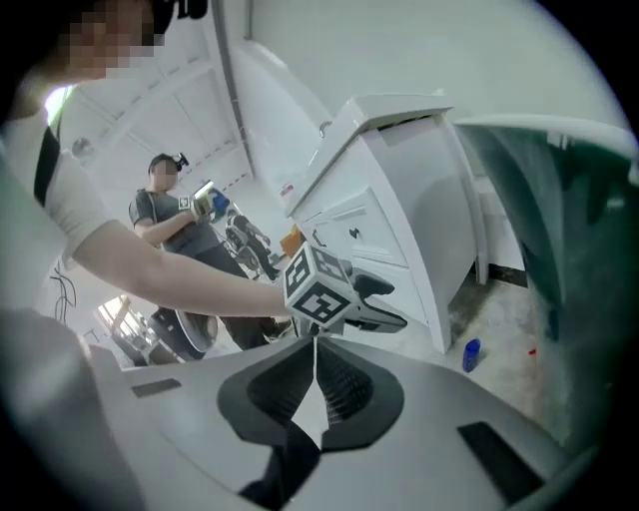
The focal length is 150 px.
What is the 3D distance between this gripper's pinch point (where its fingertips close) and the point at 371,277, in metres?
0.179

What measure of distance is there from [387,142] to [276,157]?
89.97 inches

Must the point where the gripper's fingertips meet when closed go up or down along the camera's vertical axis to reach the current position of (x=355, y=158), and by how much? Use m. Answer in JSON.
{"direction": "up", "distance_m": 0.256}

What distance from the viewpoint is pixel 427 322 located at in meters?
0.434

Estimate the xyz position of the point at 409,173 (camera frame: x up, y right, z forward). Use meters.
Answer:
(0.193, 0.207, 0.269)

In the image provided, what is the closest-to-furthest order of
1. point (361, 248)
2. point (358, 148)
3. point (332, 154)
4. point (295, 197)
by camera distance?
point (358, 148) < point (332, 154) < point (361, 248) < point (295, 197)

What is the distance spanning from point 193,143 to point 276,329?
3.492m

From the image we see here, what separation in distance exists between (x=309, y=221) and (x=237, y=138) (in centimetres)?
341.0

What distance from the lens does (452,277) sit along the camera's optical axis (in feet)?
1.274

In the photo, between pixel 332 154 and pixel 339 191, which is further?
pixel 339 191

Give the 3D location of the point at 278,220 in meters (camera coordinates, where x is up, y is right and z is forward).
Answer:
(1.204, -1.056, 4.215)

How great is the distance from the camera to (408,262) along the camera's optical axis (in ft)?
1.108

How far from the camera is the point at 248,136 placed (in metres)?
2.313

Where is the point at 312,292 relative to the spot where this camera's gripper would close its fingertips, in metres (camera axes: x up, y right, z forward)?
(0.020, 0.004, 0.052)

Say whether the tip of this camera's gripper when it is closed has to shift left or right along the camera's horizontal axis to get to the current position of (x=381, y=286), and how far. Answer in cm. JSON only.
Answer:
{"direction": "right", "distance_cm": 12.2}

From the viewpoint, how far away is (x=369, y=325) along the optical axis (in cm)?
20.6

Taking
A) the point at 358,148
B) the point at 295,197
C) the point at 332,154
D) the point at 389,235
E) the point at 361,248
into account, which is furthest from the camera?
the point at 295,197

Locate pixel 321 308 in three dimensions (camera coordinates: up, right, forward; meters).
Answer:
(-0.056, 0.009, 0.173)

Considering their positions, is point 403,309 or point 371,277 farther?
point 403,309

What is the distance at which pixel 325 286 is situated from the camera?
0.505 ft

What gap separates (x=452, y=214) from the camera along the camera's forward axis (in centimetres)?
35.7

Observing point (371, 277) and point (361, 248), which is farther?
point (361, 248)

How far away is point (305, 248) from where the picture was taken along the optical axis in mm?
186

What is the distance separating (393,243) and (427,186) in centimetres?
17.4

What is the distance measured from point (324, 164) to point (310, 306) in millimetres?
335

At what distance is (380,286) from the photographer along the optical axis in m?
0.245

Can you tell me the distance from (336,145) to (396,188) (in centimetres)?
14.7
